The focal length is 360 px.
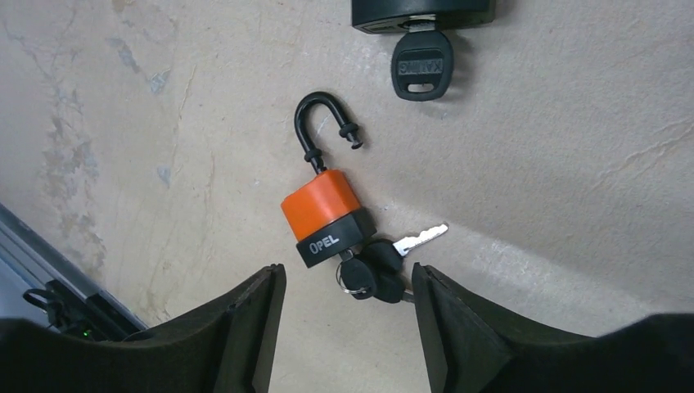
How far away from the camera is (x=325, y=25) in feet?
0.602

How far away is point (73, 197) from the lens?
1.193 feet

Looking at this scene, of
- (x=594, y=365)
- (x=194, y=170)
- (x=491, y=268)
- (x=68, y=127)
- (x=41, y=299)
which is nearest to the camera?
(x=594, y=365)

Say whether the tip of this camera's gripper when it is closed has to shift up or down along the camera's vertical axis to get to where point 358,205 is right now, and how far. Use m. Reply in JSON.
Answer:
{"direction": "up", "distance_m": 0.024}

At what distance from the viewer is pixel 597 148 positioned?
0.468 feet

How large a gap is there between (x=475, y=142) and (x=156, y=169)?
0.246 m

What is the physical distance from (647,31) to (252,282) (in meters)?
0.164

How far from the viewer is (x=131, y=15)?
25.1 cm

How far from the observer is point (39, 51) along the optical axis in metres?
0.319

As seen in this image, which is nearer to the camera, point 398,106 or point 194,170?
point 398,106

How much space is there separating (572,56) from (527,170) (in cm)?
4.8

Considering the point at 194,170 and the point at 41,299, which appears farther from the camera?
the point at 41,299

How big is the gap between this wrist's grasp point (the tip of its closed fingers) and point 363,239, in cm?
3.7

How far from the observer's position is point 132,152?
29.3cm

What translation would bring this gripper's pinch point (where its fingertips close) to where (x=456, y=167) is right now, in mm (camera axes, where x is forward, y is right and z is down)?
(23, 51, -42)

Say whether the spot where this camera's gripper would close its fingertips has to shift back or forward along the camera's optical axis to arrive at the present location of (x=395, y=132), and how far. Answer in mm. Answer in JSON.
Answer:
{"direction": "forward", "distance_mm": 33}

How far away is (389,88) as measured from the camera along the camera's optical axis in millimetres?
176

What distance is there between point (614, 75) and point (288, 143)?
0.161 metres

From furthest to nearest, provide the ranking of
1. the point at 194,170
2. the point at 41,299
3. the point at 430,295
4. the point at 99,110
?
the point at 41,299 > the point at 99,110 > the point at 194,170 > the point at 430,295

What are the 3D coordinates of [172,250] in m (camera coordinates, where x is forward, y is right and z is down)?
(0.303, -0.155, 0.042)

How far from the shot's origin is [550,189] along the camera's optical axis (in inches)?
6.08

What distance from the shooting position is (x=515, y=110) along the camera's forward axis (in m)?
0.153

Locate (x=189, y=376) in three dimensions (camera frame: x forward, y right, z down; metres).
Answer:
(0.061, -0.028, 0.030)

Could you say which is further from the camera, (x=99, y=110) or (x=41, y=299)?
(x=41, y=299)

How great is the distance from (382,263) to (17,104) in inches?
16.79

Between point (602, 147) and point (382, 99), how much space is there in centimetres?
9.8

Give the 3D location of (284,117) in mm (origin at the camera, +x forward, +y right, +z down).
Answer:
(211, -41, -50)
